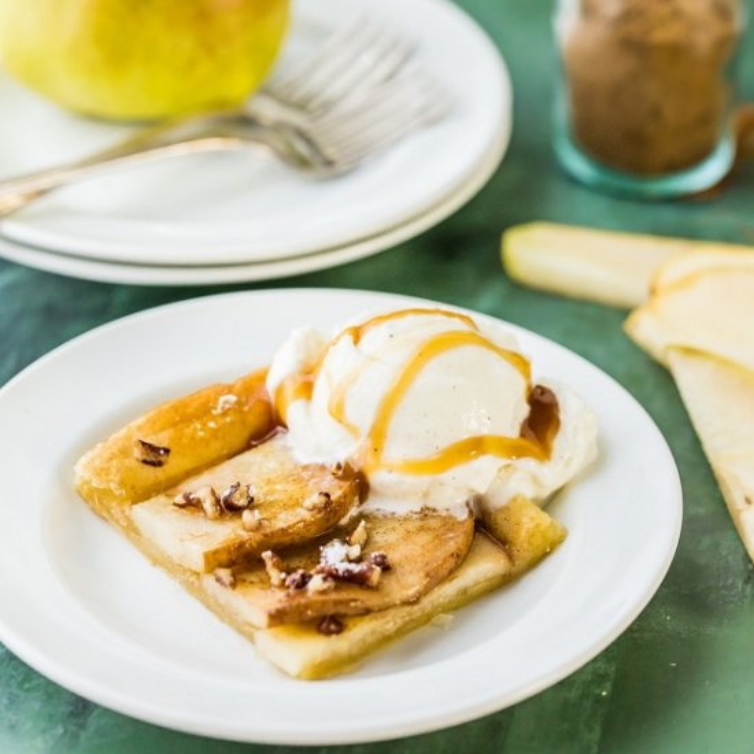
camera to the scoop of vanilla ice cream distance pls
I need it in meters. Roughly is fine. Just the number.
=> 0.54
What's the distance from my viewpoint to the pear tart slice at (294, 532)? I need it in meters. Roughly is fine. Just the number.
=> 0.51
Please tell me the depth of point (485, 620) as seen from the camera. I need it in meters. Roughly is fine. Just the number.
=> 0.51
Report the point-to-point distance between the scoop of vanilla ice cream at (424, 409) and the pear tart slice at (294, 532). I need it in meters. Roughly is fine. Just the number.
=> 0.05
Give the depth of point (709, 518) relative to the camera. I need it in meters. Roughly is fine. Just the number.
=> 0.57
